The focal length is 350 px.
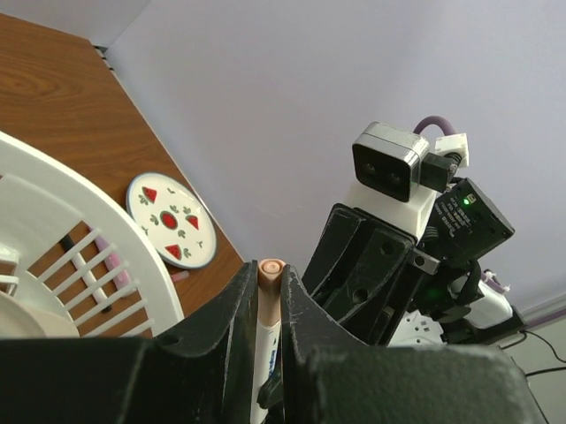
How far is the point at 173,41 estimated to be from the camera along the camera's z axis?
78.9 cm

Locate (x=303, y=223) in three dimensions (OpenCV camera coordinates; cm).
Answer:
(3.5, 2.1, 80.6)

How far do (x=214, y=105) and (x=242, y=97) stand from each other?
0.073 m

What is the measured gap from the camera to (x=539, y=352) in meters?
0.744

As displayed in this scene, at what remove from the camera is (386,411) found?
0.097ft

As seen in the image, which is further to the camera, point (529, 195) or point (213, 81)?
point (213, 81)

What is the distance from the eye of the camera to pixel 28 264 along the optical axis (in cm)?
36.0

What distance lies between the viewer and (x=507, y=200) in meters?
0.674

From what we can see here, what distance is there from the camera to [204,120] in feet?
2.668

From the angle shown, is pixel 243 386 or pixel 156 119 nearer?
pixel 243 386

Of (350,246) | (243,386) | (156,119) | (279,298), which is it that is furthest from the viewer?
(156,119)

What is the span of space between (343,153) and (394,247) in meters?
0.562

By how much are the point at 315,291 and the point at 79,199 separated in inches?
10.04

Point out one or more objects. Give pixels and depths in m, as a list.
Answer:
- pink cap [270,283]: 0.140 m

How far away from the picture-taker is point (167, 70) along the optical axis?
81.0cm

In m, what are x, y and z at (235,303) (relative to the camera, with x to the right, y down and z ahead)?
(-0.015, 0.025, 0.096)

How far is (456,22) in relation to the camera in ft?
2.054

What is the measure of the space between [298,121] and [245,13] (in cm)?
25.4
